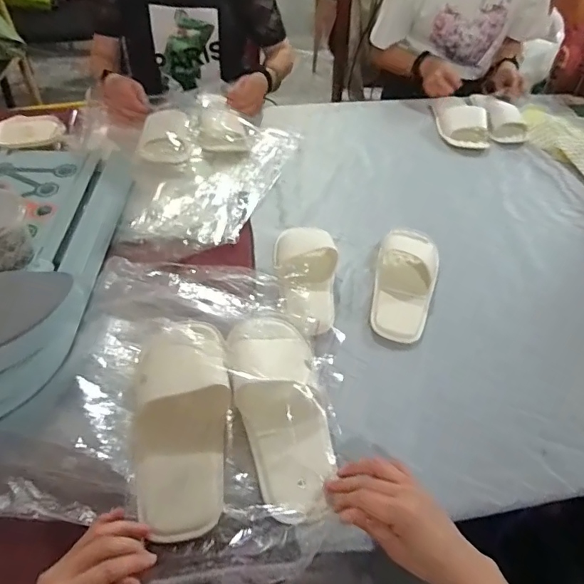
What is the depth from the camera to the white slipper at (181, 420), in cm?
54.5
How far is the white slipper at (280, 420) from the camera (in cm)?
58.0
